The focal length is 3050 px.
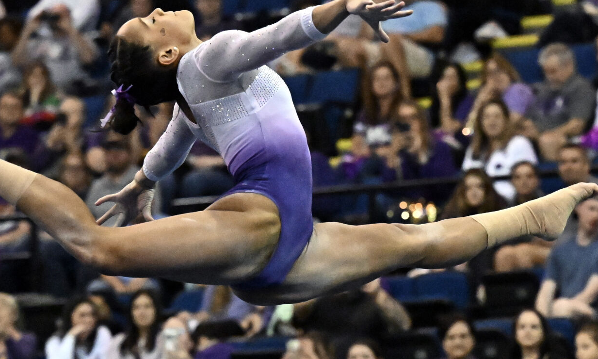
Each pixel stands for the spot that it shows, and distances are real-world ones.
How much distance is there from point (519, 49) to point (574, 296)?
4776 millimetres

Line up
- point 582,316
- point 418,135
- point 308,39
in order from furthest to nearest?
point 418,135 > point 582,316 > point 308,39

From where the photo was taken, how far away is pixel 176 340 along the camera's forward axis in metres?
15.9

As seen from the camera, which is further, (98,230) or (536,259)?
(536,259)

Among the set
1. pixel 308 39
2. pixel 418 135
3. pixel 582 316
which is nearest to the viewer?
pixel 308 39

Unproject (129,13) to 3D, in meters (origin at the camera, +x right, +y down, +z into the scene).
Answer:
(-1.24, -1.21, 22.18)

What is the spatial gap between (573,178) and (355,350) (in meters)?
1.50

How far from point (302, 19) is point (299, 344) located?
6.98 m

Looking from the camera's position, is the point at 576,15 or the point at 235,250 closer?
the point at 235,250

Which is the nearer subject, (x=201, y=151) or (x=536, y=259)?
(x=536, y=259)

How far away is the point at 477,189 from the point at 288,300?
21.2 ft

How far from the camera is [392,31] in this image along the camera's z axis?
1991cm

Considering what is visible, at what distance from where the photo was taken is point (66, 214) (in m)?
8.77

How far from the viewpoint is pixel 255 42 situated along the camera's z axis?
857 centimetres

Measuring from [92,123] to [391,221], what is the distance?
482 cm

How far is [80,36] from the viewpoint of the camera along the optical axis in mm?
22472

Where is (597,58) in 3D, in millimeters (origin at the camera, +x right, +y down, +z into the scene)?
(1820, -739, 18649)

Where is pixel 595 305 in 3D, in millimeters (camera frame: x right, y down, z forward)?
(1473, 627, 15177)

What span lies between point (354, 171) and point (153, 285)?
1.56 metres

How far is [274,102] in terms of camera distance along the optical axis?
9.26 m

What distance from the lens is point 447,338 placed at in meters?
14.5

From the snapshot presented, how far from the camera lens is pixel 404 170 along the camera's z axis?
17527 millimetres

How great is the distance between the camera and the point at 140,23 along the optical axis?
9.35m
